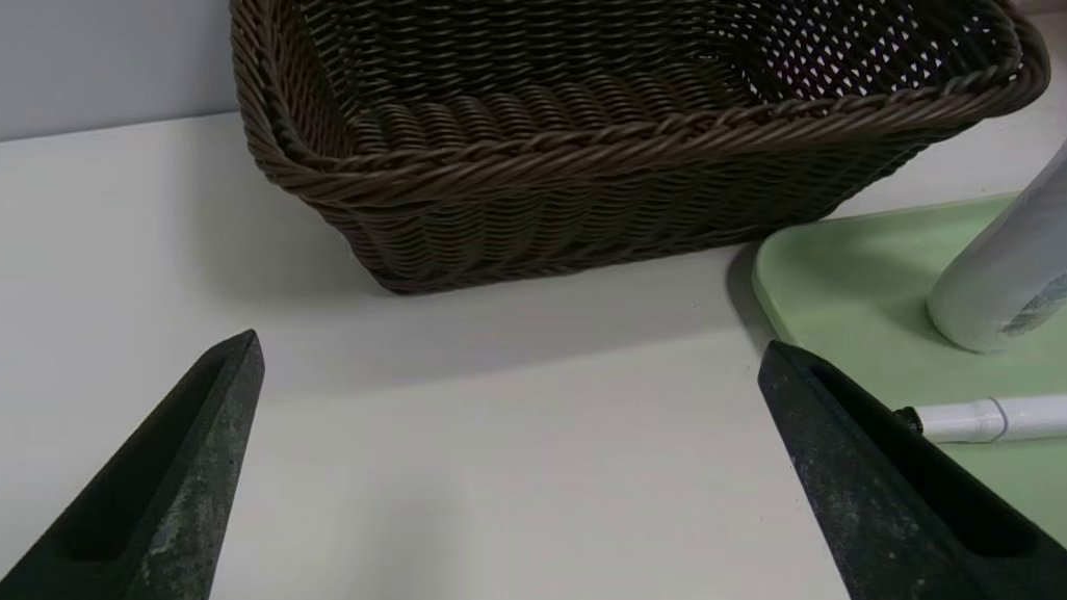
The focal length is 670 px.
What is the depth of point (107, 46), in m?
0.35
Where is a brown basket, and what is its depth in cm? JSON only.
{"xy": [756, 128], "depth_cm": 22.2}
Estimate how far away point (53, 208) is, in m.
0.35
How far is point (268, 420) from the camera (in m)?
0.28
